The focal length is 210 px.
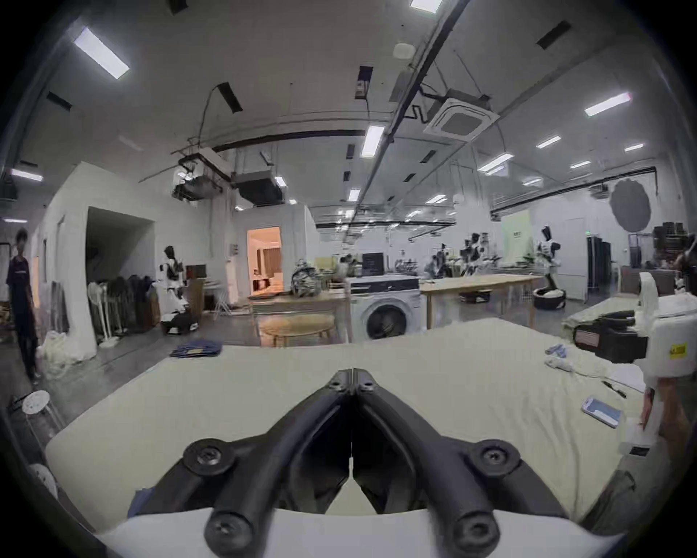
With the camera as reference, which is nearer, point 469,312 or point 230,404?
point 230,404

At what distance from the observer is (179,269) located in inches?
114.03

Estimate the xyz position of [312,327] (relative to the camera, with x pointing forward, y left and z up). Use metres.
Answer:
(1.854, 0.336, -0.440)

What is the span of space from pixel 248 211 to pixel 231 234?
0.965 metres

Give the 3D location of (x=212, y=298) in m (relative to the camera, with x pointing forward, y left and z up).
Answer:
(4.723, 3.605, -0.489)

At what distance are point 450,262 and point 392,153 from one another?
4.656m

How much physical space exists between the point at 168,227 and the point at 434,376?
5919 millimetres

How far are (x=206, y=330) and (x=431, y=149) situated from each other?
882.1 cm

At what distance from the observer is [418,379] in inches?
26.07

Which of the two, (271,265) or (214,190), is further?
(271,265)

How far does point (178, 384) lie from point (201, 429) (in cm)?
31.6

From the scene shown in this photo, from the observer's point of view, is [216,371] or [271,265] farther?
[271,265]

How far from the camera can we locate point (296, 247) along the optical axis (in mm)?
6380

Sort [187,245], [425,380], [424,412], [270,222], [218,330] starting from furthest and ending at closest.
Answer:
1. [270,222]
2. [187,245]
3. [218,330]
4. [425,380]
5. [424,412]

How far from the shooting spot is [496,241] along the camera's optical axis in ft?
19.373

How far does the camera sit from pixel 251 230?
20.294 feet

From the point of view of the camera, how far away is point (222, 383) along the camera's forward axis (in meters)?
0.624

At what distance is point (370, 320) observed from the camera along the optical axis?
1639mm

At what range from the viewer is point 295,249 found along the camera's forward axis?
20.928 ft

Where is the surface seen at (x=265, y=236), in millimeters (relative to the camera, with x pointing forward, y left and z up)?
(6567, 2826, 1457)

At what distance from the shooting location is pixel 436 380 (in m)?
0.638

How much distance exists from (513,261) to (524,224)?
3.228 ft

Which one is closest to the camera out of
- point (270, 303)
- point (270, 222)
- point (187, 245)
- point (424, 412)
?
point (424, 412)
